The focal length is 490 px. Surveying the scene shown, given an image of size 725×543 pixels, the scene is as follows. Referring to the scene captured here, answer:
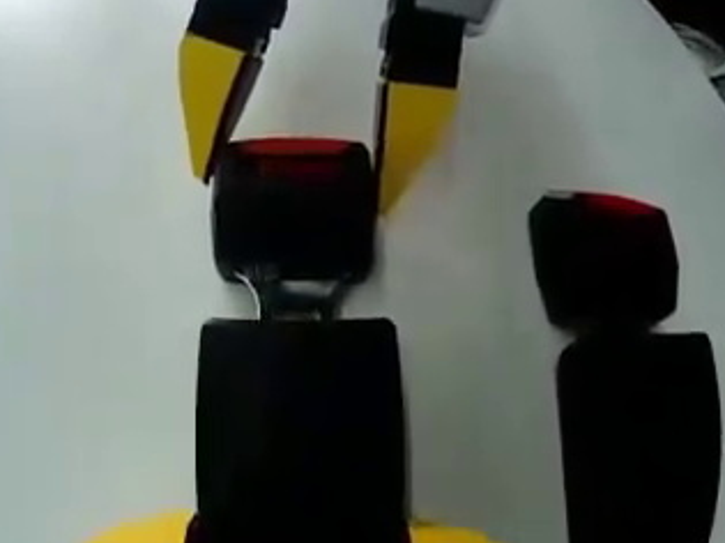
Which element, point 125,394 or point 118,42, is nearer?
point 125,394

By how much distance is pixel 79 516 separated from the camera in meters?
0.107

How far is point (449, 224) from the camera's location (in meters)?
0.170

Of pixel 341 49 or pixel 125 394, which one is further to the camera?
pixel 341 49

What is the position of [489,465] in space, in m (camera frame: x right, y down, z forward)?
(0.038, 0.055, 0.130)

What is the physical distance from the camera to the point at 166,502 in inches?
4.48

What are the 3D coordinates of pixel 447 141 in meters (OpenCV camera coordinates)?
(0.035, -0.052, 0.190)

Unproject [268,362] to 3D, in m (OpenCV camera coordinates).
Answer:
(-0.022, 0.021, 0.111)

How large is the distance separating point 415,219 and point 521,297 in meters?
0.045

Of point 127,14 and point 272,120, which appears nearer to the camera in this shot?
point 272,120

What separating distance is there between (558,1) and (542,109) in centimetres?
13.1

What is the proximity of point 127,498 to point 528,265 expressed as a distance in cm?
14.8

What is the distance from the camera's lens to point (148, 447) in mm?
120

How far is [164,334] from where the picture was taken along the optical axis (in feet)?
0.452

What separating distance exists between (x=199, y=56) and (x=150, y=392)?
0.101m

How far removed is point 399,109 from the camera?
0.139 m

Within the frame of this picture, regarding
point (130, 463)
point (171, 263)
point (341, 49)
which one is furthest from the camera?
point (341, 49)

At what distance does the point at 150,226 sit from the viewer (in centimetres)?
15.6

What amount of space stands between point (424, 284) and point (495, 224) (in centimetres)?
3.9

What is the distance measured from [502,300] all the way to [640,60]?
21.6 centimetres

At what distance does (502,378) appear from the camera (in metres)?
0.144

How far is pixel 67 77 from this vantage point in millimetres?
192

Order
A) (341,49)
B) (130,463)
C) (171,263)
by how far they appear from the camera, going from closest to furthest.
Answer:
(130,463) → (171,263) → (341,49)
